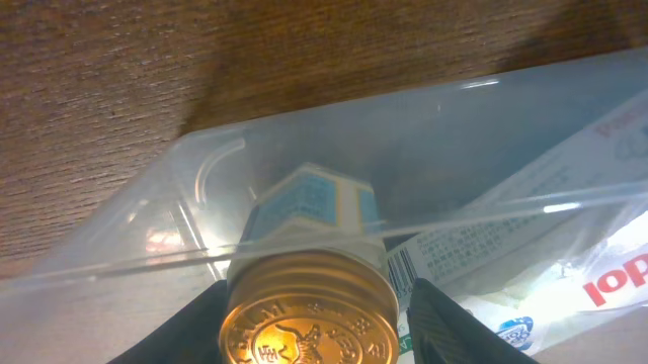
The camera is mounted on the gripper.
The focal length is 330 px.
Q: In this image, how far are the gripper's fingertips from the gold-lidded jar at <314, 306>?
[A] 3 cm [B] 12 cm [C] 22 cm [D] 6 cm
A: [A] 3 cm
